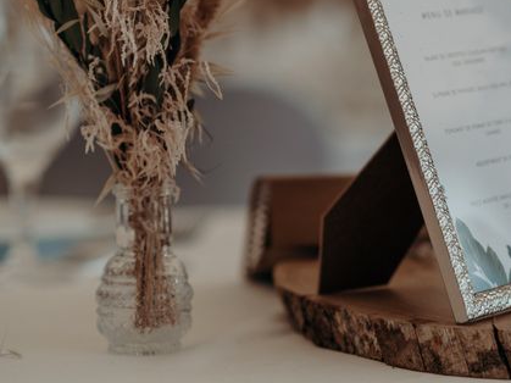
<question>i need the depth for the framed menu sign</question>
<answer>The framed menu sign sits about 89.9 cm away.</answer>
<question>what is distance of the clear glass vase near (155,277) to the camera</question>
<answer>About 85.4 cm from the camera.</answer>
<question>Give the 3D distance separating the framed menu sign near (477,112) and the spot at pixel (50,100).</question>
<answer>I get 34.8 cm.</answer>
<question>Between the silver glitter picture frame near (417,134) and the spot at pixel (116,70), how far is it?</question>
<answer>Looks like 15.2 cm.</answer>
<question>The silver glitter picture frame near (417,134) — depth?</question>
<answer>I'd estimate 85.6 cm.</answer>
